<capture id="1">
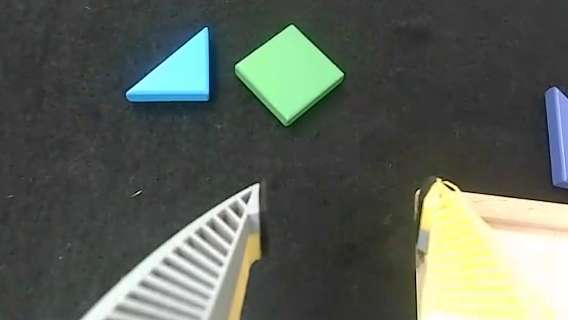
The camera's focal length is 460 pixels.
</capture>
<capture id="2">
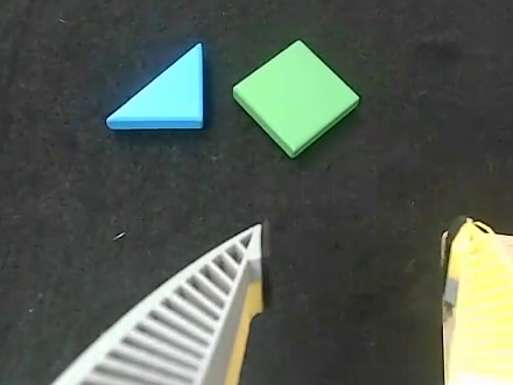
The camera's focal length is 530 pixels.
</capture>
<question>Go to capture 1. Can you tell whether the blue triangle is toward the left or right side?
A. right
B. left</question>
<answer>B. left</answer>
